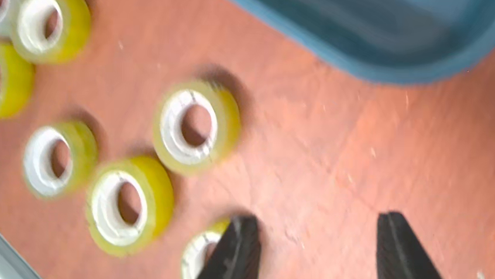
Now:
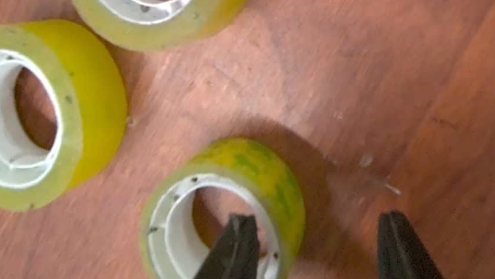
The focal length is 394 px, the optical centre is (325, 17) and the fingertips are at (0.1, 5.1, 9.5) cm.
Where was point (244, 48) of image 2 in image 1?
[232, 171]
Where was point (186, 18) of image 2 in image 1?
[207, 161]
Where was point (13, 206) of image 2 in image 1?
[118, 254]
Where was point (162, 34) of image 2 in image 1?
[195, 168]
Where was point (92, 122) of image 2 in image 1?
[159, 210]
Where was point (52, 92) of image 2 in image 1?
[142, 195]
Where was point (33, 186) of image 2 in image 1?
[129, 244]
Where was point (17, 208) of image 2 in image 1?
[120, 255]
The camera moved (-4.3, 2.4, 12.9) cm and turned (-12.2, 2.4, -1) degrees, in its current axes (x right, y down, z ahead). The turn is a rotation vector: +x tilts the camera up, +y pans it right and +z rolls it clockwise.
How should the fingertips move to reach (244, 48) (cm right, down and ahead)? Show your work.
In image 1: (232, 171)
Lens distortion: small, but non-square pixels can throw off triangulation
Depth by eye: about 11.0 cm
Right of the camera = (x - centre x) * depth / focal length = (244 - 325) * 11.0 / 394 = -2.3 cm
Down from the camera = (y - centre y) * depth / focal length = (48 - 17) * 11.0 / 394 = 0.9 cm
Offset = (right, down, depth) - fingertips = (-2.3, 0.9, 11.0) - (0.1, 5.1, 9.5) = (-2.4, -4.2, 1.5) cm
Is that point where the fingertips would close? no
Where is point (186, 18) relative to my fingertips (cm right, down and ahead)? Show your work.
In image 1: (207, 161)
Lens distortion: small, but non-square pixels can throw off triangulation
Depth by eye: about 9.4 cm
Right of the camera = (x - centre x) * depth / focal length = (186 - 325) * 9.4 / 394 = -3.3 cm
Down from the camera = (y - centre y) * depth / focal length = (18 - 17) * 9.4 / 394 = 0.0 cm
Offset = (right, down, depth) - fingertips = (-3.3, 0.0, 9.4) - (0.1, 5.1, 9.5) = (-3.4, -5.1, -0.1) cm
Is that point where the fingertips would close? no
